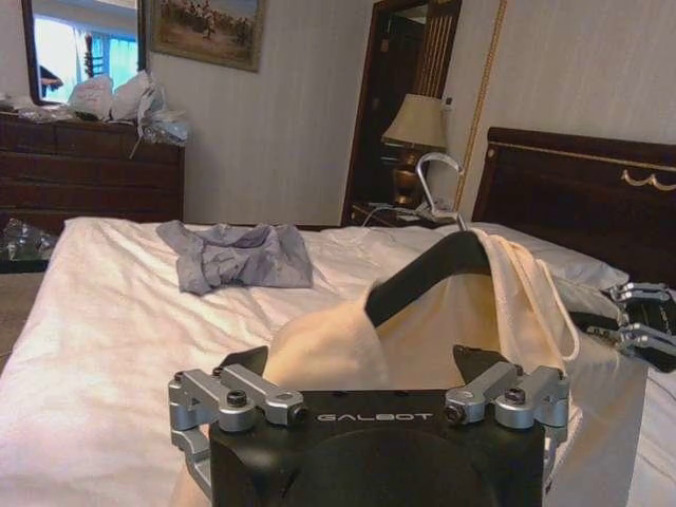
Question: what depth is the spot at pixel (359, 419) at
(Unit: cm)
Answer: The spot at pixel (359, 419) sits about 13.6 cm away.

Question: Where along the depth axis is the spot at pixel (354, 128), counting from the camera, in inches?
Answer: Estimated at 155.6 in.

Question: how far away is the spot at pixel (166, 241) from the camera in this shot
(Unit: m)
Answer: Maybe 1.461 m.

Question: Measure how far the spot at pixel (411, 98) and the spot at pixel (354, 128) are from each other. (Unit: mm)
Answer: It comes to 1339 mm.

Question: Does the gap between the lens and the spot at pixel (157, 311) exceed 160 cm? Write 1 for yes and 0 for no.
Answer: 0

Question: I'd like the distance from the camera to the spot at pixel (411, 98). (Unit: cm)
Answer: Close to 266.9 cm.

